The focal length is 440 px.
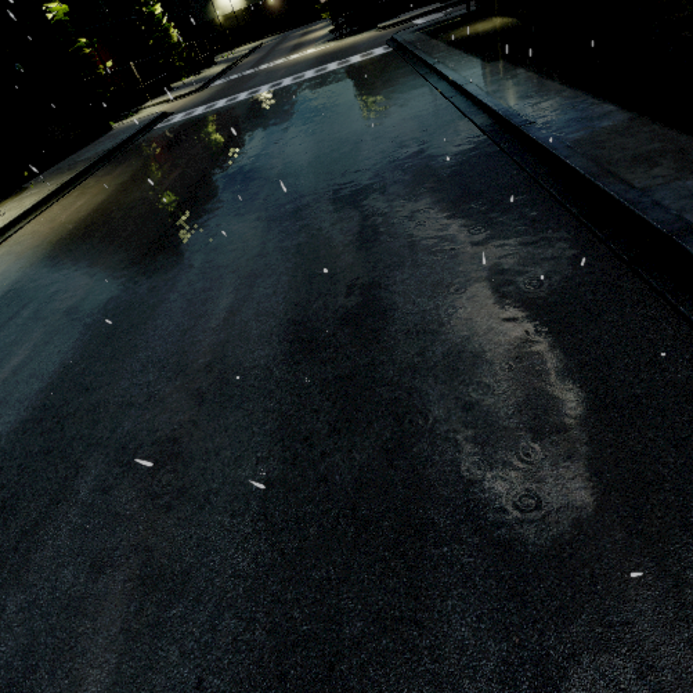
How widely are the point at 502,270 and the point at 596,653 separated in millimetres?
4191

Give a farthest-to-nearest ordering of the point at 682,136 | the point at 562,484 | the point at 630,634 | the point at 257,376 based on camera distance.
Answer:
the point at 682,136
the point at 257,376
the point at 562,484
the point at 630,634

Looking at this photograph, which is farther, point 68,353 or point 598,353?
point 68,353

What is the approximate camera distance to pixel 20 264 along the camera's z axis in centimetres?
1227

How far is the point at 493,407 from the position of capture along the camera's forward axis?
3.95 meters

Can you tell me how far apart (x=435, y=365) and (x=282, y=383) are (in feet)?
5.76

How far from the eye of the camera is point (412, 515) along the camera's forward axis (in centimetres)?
340

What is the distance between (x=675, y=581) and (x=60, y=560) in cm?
488

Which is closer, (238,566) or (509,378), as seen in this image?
(238,566)

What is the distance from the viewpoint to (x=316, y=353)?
212 inches

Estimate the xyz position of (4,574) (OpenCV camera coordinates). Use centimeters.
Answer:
(-313, 211, 421)

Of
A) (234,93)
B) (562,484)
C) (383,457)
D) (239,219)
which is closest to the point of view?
(562,484)

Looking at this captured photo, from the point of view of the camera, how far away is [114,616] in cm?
354

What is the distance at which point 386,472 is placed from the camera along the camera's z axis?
3776mm

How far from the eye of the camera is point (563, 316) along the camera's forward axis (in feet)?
15.0

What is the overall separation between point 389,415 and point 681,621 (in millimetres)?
2555

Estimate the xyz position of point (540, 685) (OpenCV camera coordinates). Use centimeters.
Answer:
(109, 190, 238)

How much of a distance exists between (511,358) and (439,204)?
417 cm

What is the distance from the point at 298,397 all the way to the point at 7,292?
953 cm

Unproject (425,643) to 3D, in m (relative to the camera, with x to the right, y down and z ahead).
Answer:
(0.50, 1.87, 2.72)

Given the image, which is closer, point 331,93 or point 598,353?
point 598,353

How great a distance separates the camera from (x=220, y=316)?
22.4 ft

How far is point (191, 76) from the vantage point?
2085 inches
